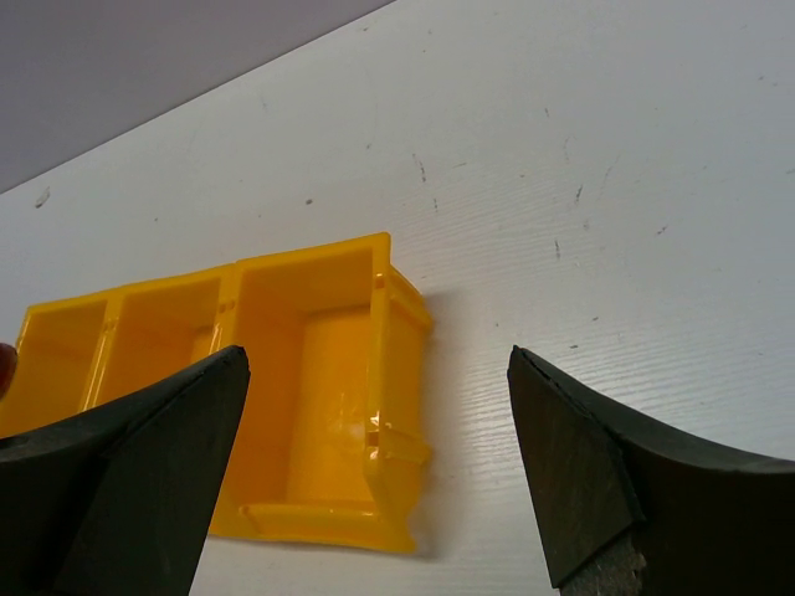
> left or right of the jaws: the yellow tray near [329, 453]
Easy: left.
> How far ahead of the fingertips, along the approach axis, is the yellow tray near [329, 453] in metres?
That'd be 0.053 m.
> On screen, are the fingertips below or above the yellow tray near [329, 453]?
In the photo, the fingertips are above the yellow tray near [329, 453].
